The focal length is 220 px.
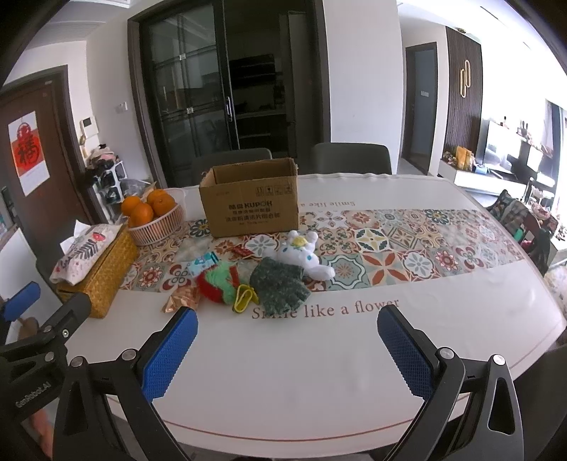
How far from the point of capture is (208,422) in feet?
0.733

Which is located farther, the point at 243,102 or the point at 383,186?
the point at 243,102

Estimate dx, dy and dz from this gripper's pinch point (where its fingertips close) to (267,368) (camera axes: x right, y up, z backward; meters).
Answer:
(-0.030, -0.154, -0.167)

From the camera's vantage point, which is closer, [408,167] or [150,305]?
[150,305]

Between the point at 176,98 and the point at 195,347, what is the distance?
1.870 m

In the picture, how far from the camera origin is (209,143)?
5.305ft

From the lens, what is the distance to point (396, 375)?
263mm

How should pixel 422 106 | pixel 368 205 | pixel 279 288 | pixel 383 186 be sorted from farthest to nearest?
pixel 422 106 > pixel 383 186 > pixel 368 205 > pixel 279 288

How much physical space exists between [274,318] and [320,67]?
5.341 feet

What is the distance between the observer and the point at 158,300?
40.5 centimetres

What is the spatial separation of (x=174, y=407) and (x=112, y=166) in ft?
6.540

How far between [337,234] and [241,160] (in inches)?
21.91

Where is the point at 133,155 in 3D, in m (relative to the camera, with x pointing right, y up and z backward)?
(-1.389, 0.803, -1.505)

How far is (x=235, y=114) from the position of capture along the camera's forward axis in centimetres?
149.0

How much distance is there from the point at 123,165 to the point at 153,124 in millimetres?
494

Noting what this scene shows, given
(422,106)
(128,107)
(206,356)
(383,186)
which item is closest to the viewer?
(206,356)

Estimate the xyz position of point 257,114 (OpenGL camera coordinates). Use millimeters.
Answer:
(-458, 2000, -2920)

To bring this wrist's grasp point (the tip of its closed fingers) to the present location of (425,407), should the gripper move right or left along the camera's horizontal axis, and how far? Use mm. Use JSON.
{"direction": "right", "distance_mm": 42}

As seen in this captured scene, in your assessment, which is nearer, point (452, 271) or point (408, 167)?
point (452, 271)

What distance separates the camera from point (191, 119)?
4.822 ft

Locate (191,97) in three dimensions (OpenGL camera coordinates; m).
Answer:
(-0.765, 1.183, -1.345)

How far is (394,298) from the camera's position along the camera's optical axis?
375mm

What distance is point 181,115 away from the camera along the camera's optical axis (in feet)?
4.722

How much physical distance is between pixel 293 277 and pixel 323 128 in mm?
1436

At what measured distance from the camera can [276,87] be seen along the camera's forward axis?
2.767 meters

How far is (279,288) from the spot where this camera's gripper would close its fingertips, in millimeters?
252

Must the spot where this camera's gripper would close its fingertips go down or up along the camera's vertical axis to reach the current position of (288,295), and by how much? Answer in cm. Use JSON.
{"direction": "down", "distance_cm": 4.8}
